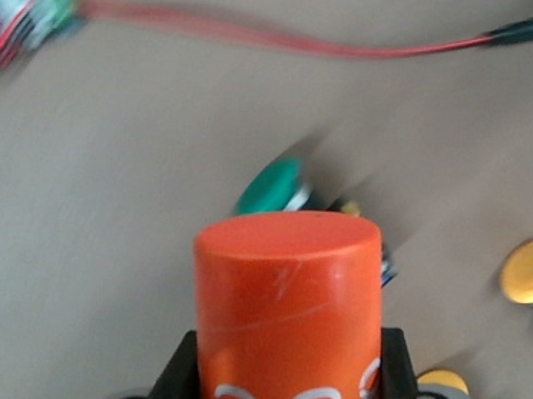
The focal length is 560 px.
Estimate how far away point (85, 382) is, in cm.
30.1
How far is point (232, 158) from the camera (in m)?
0.28
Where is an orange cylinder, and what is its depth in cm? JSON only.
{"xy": [288, 279], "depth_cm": 11.7}
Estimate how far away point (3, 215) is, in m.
0.27
